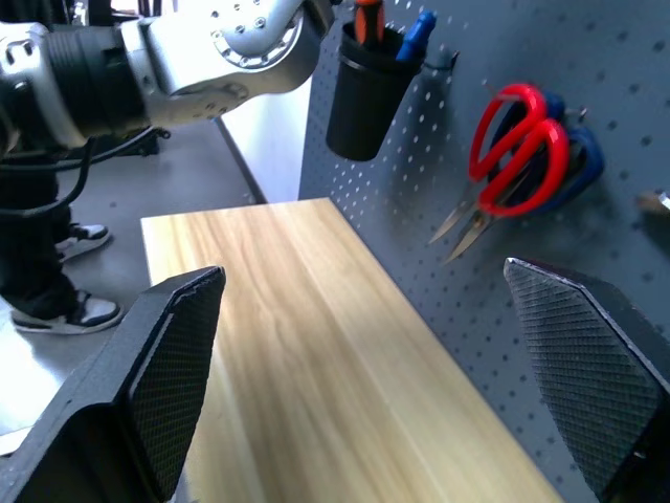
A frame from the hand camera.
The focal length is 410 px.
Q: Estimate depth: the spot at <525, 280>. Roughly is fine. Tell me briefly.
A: 10 cm or so.
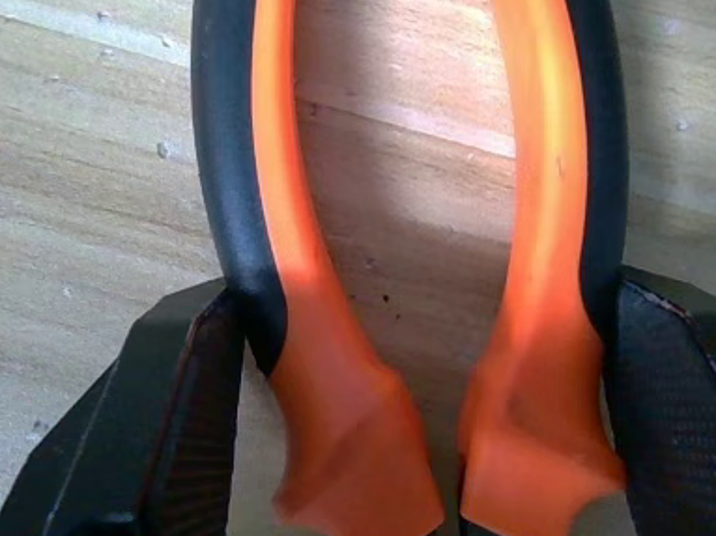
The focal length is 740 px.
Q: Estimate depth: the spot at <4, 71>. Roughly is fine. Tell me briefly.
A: 11 cm or so.
